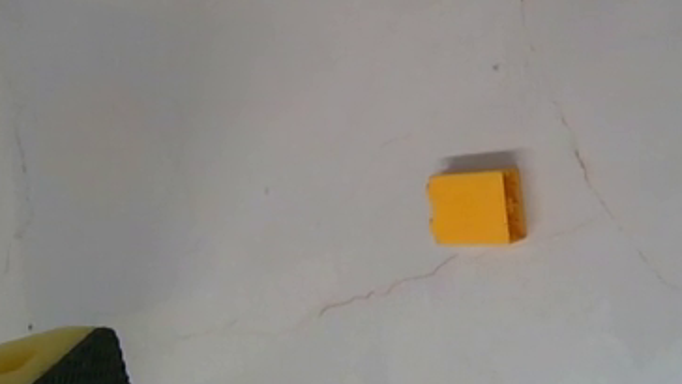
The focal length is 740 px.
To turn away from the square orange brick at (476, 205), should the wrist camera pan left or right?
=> Left
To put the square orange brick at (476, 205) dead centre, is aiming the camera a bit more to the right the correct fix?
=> Yes
